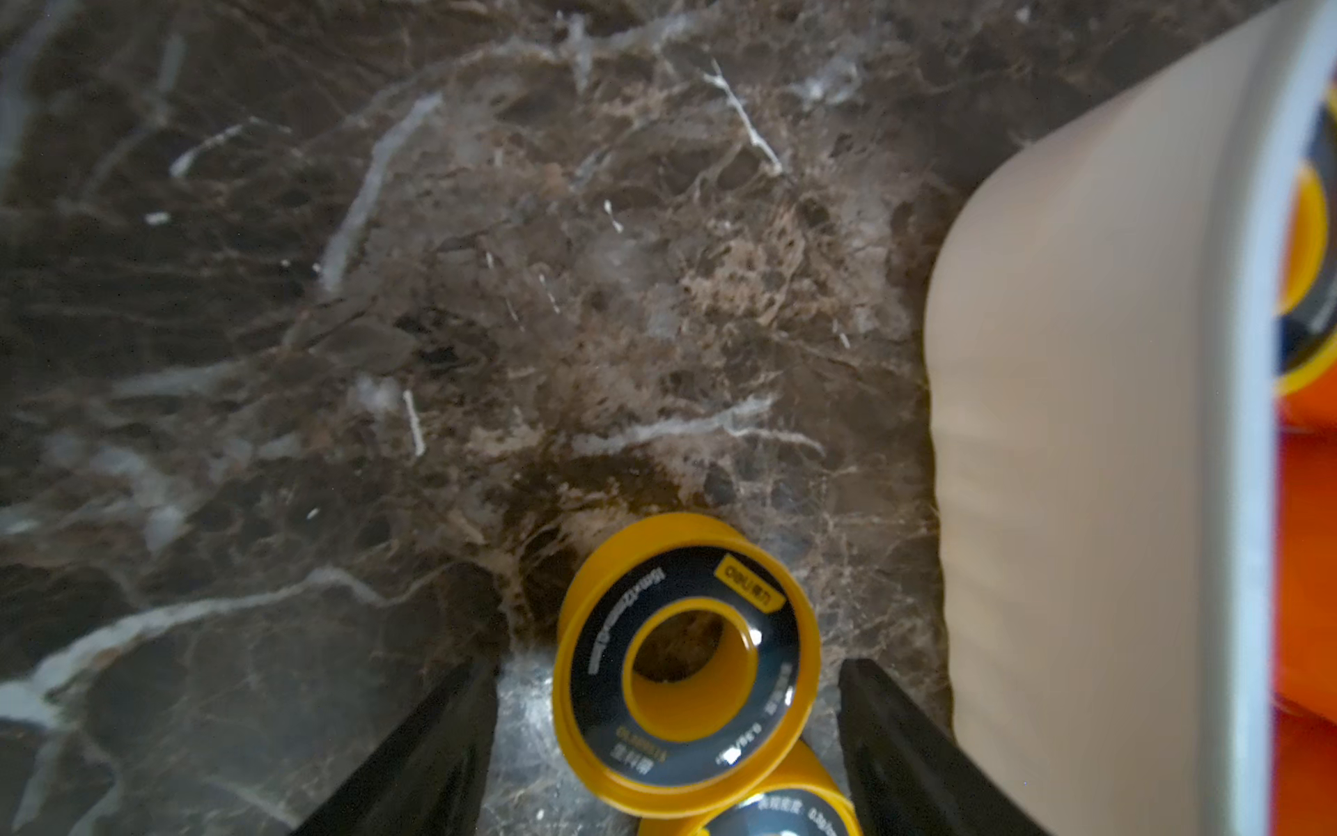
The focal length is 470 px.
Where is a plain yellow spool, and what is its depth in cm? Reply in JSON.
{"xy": [670, 747], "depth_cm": 9.7}
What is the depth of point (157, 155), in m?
0.082
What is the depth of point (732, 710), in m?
0.100
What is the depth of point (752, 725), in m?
0.101
